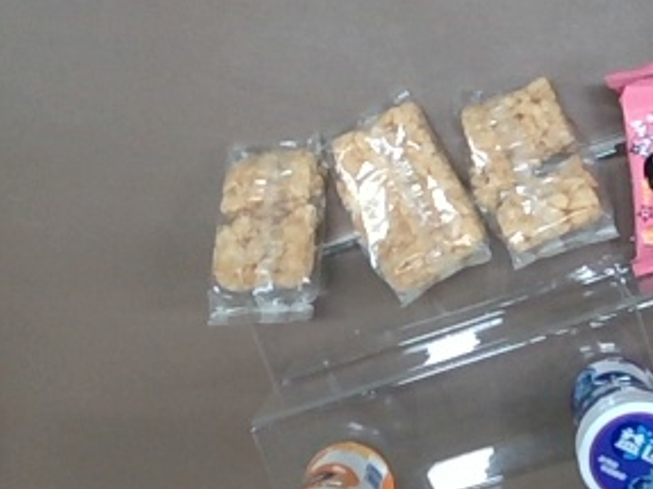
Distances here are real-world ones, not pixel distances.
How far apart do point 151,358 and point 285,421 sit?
0.335ft

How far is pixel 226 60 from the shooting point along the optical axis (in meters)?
0.581

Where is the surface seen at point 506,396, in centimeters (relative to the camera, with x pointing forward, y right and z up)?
(56.6, 11.8, -10.0)

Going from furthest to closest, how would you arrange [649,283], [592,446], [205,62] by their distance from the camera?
[205,62]
[649,283]
[592,446]

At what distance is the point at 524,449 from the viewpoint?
22.34 inches

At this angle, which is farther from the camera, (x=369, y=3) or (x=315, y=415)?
(x=315, y=415)

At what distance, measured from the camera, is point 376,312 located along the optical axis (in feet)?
1.904

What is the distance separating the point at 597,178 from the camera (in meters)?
0.505

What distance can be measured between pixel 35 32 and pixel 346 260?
253mm

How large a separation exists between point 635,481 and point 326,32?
0.333 metres

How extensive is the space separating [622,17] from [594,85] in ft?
0.148

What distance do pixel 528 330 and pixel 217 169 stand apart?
0.753ft

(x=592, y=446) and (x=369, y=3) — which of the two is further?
(x=369, y=3)

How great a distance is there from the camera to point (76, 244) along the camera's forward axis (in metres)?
0.618

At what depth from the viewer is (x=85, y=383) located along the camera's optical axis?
2.066ft

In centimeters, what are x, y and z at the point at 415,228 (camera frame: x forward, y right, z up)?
(52.8, 5.4, 1.0)

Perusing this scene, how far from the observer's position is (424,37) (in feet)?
1.819

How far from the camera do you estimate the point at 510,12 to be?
0.542 metres

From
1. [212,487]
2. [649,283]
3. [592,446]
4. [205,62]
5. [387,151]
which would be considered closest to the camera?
[592,446]

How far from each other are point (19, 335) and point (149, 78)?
7.88 inches

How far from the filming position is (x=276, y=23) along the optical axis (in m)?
0.572

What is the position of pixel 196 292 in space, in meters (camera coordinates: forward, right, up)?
(0.606, -0.085, -0.032)

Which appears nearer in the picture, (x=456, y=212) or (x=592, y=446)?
(x=592, y=446)
